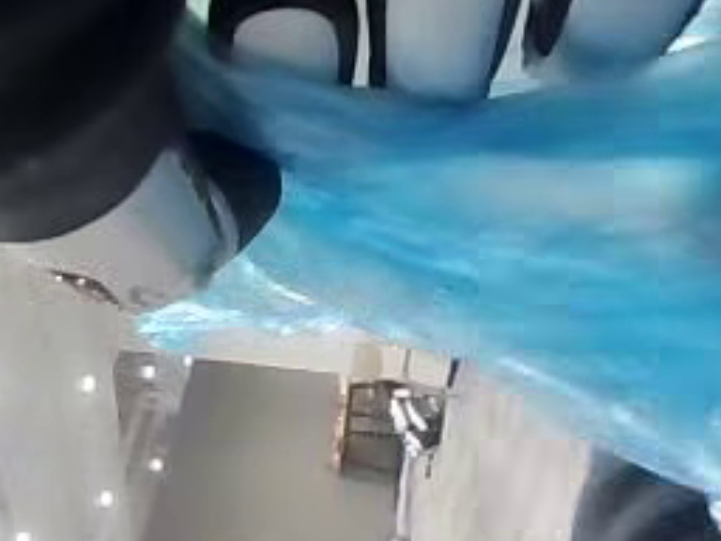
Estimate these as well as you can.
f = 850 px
Of the point at (54, 102) and the point at (544, 178), which lies nearer to the camera? Format: JSON
=> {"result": "point at (54, 102)"}
Give the depth of the point at (691, 74) relative to the camera. Use mm. Format: JSON
=> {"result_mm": 110}
Compute the depth of the point at (170, 240) in camera coordinates. Use mm. Format: JSON
=> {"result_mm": 106}
Can you tell how far the point at (364, 63) is from the camera? Use mm. Format: JSON
=> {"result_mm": 112}
